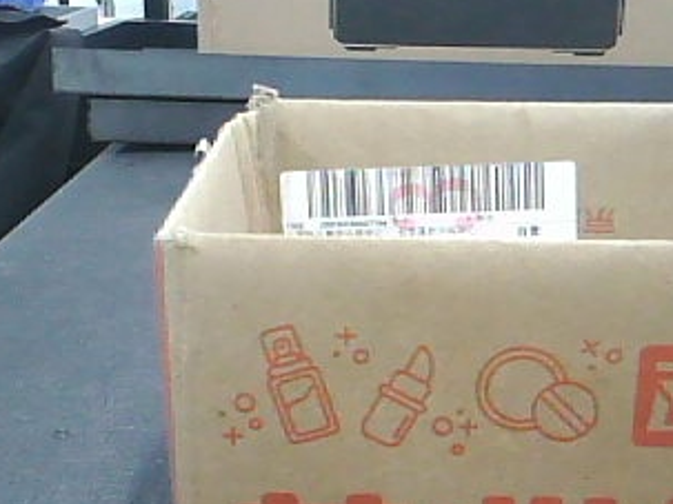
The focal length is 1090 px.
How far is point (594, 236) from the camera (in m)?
0.381
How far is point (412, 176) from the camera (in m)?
0.364
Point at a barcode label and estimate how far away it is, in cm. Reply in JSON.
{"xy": [496, 200], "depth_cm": 36.7}
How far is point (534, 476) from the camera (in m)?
0.241
